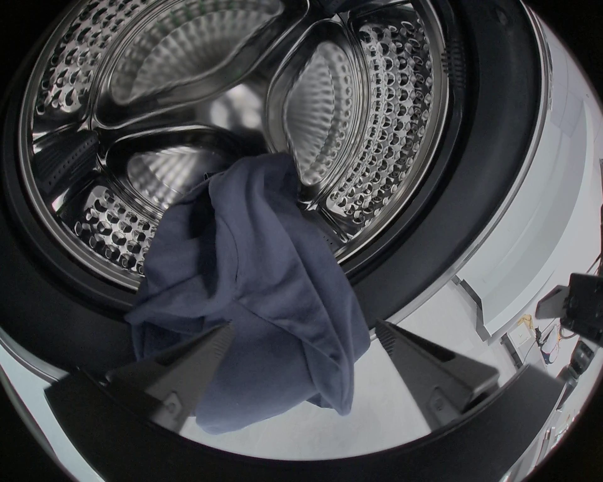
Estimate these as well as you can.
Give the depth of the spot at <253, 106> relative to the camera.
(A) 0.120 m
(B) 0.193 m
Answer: (B)
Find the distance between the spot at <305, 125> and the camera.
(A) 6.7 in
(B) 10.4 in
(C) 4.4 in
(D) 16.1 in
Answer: (B)
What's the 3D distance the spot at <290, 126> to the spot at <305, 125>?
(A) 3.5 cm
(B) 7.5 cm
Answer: (A)
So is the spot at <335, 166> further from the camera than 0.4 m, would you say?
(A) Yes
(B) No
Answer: (B)
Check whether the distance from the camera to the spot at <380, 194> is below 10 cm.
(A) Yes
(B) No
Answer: (B)
